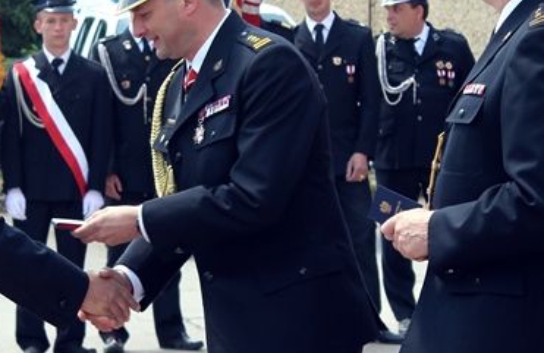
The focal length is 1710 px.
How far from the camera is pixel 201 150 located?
4.70 metres

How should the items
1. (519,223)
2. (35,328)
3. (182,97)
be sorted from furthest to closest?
(35,328)
(182,97)
(519,223)

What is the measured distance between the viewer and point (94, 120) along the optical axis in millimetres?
10274

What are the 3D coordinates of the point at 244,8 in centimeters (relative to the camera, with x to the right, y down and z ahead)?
(-18, -106, 1079)

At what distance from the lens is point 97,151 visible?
1024 cm

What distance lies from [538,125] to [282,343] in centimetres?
99

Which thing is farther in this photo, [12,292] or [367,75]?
[367,75]

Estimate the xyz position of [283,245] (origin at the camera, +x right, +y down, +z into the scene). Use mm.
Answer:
(32, 187, 4641)

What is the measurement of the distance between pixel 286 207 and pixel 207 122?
13.4 inches

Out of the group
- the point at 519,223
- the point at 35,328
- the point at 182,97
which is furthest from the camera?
the point at 35,328

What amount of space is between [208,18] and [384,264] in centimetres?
621

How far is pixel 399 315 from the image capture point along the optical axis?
1084 centimetres

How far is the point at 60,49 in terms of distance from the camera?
405 inches

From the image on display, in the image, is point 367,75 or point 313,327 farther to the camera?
point 367,75

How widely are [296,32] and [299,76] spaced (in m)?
6.64

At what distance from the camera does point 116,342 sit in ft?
33.6

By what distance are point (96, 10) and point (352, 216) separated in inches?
308

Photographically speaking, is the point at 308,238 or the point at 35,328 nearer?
the point at 308,238

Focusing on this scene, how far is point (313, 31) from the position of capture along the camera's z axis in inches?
432

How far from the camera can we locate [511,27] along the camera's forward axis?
4259mm

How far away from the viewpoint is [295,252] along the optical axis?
464cm

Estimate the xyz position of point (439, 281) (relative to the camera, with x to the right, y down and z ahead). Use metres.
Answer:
(0.42, 0.26, 4.28)

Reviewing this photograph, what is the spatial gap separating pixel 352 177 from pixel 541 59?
6582 mm
